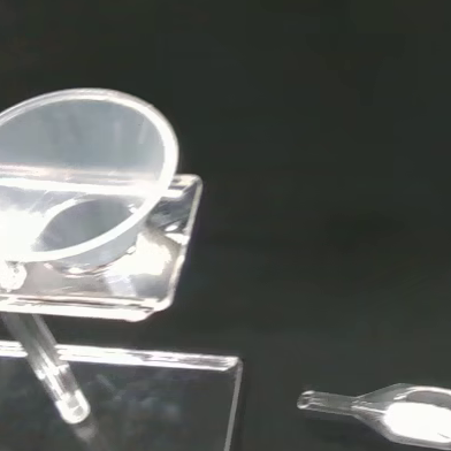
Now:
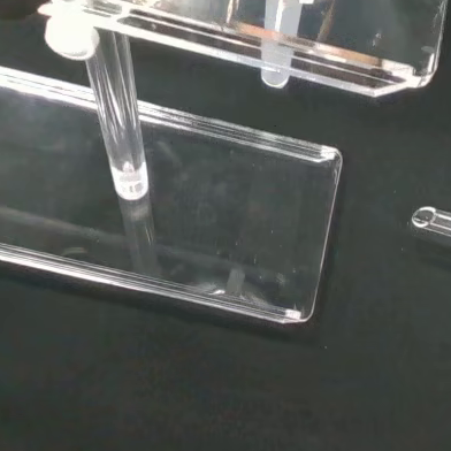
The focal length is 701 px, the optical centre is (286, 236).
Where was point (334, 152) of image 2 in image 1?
[235, 360]
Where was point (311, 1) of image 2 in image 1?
[106, 273]
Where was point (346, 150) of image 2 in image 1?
[246, 355]
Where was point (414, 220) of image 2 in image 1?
[299, 403]
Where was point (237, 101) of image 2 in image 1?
[160, 334]
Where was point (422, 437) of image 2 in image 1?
out of view
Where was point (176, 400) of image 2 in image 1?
out of view
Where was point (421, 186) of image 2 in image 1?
[307, 376]
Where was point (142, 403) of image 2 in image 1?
out of view
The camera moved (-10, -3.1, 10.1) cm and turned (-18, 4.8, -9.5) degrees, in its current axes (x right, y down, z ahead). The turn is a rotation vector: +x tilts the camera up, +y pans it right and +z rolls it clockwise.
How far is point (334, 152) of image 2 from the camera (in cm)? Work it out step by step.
Same point in image 1: (235, 360)
Lens distortion: small
Corrected for the turn = (235, 360) rotated by (18, -4.8, 9.5) degrees = (174, 124)
Parallax in x = 174 - 334 = -160 px
Pixels from centre = 174 - 286 = -112 px
Depth = (focal length * move right - pixels from centre * move ahead) / parallax = (701 * (-10) - (-112) * 10.1) / (-160) = (-7010 - (-1131.2)) / (-160) = -5878.8 / (-160) = 36.7 cm
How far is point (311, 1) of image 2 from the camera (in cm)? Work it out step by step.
Same point in image 1: (106, 273)
Lens distortion: small
Corrected for the turn = (106, 273) rotated by (18, -4.8, 9.5) degrees = (48, 9)
Parallax in x = 48 - 311 = -263 px
Pixels from centre = 48 - 286 = -238 px
Depth = (focal length * move right - pixels from centre * move ahead) / parallax = (701 * (-10) - (-238) * 10.1) / (-263) = (-7010 - (-2403.8)) / (-263) = -4606.2 / (-263) = 17.5 cm
